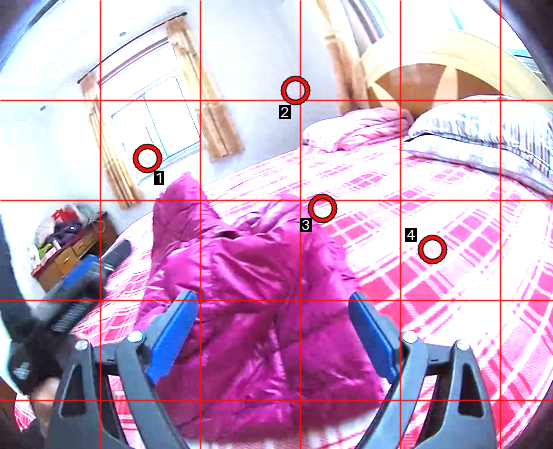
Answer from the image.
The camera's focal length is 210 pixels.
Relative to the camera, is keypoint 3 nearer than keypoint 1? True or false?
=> True.
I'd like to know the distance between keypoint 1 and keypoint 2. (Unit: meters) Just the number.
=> 1.79
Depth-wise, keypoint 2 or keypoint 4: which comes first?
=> keypoint 4
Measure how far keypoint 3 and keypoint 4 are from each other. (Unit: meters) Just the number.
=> 0.26
